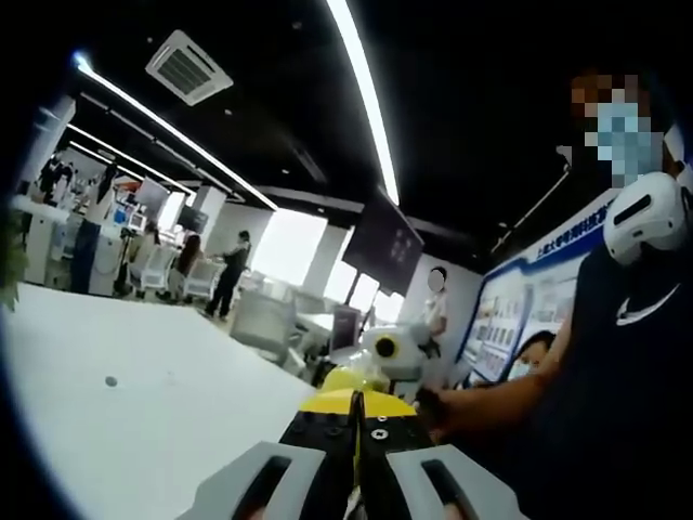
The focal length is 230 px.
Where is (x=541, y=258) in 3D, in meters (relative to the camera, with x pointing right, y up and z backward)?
(2.095, 0.295, -1.997)

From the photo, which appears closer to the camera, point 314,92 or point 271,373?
point 271,373

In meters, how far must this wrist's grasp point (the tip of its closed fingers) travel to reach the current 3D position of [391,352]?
0.124

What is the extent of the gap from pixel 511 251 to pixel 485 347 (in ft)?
5.151

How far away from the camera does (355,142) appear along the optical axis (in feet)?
8.485

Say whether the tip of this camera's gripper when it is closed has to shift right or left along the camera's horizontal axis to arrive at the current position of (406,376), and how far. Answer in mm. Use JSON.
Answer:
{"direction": "right", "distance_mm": 55}

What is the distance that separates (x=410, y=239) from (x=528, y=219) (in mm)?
2634

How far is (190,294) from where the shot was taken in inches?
99.45

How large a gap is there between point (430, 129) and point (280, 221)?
4543 mm

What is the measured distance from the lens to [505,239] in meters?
3.306

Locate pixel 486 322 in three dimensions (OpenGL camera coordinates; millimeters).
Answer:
(2046, -610, -3234)

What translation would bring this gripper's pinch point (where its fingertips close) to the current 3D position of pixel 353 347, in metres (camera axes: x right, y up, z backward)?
(-0.025, -0.283, -1.062)

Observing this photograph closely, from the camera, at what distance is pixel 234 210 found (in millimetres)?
5719

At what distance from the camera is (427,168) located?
8.501 ft

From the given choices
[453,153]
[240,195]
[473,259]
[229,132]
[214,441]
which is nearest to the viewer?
[214,441]

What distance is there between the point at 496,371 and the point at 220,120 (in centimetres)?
506.8

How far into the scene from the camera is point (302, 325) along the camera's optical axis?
2373 millimetres

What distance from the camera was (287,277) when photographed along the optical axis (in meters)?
5.241

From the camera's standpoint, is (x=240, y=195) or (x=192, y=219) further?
(x=240, y=195)

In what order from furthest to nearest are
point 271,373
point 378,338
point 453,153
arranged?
point 453,153 → point 271,373 → point 378,338

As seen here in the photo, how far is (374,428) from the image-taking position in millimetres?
70

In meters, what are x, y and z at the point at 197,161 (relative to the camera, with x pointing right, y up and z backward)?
(-3.766, 2.856, -3.803)

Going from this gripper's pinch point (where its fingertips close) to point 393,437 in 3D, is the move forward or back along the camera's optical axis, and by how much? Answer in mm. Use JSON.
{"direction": "back", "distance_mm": 60}

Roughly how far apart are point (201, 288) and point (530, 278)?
4.281m

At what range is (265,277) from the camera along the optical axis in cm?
446.8

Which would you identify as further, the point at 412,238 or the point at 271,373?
the point at 412,238

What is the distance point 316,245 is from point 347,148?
282.5 cm
